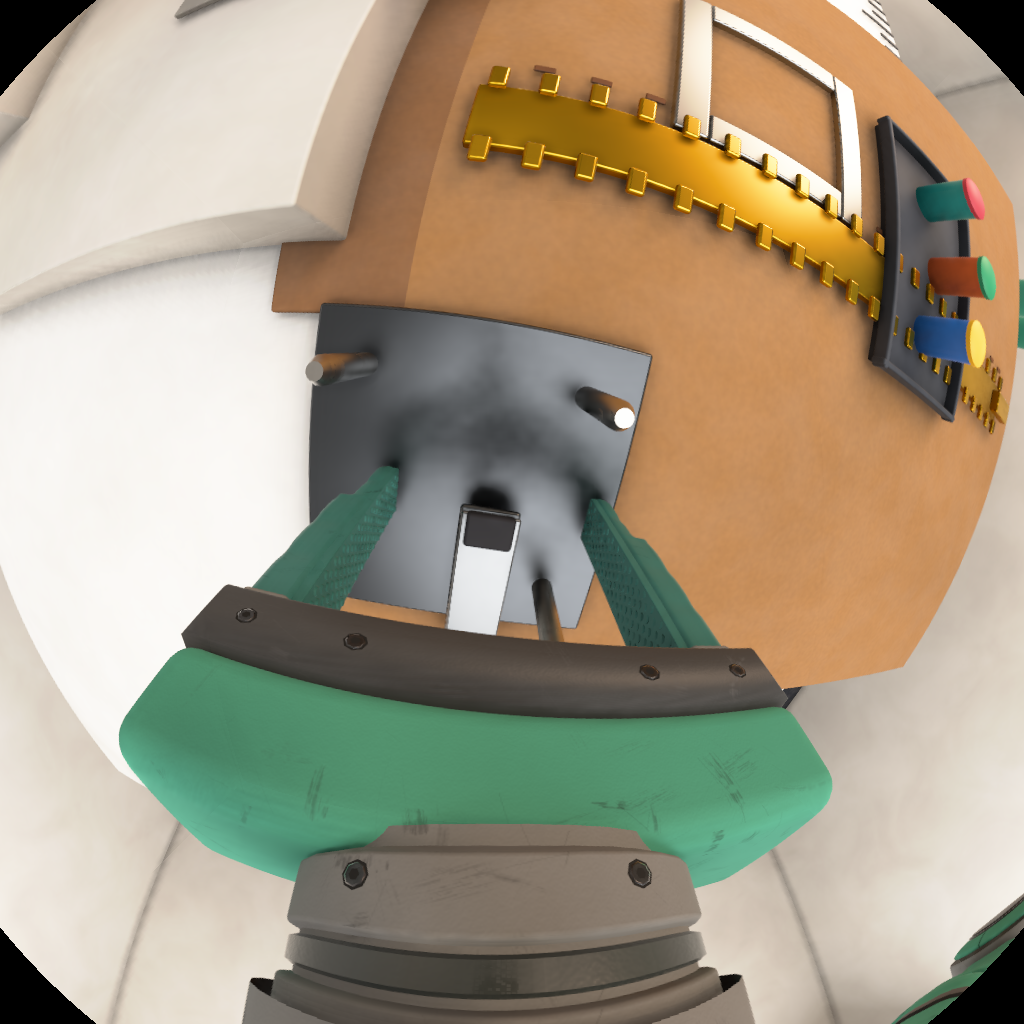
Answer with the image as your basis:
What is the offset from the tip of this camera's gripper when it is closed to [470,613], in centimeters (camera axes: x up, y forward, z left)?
(-6.0, 0.7, 1.3)

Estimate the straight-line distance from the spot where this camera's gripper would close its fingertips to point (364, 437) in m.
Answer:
0.075

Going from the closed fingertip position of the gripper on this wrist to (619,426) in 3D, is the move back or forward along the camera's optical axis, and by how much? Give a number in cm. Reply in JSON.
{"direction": "back", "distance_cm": 7.5}

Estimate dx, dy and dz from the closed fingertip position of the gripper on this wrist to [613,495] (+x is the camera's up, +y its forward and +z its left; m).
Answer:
(0.005, 0.001, -0.065)

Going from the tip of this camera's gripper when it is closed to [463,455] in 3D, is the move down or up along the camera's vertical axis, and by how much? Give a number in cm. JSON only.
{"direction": "up", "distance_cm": 2.4}

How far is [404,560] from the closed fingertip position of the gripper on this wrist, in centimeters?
6.1

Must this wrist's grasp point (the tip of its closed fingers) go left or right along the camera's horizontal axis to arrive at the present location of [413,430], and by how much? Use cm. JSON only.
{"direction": "left", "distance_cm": 3.9}

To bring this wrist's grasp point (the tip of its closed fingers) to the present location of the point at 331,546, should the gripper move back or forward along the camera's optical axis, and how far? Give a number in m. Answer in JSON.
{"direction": "back", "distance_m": 0.091}

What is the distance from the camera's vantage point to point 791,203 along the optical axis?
5.57 inches

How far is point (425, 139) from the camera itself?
0.137 m

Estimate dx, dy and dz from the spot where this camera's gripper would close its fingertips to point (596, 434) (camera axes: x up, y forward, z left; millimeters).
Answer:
(35, -12, -53)

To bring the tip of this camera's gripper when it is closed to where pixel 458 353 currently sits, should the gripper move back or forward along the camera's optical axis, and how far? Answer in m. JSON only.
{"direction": "back", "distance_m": 0.030}

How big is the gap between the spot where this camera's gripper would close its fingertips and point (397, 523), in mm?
53

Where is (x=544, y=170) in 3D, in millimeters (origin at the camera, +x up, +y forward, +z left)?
(172, 148, -16)

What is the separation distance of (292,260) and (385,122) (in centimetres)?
9.2

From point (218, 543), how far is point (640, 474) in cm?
28.6

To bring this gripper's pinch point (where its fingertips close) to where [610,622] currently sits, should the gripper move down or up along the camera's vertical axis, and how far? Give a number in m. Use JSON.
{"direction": "down", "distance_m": 0.078}

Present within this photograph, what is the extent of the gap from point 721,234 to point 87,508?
52.5 centimetres

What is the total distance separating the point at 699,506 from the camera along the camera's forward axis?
0.223 m

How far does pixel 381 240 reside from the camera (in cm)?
15.9
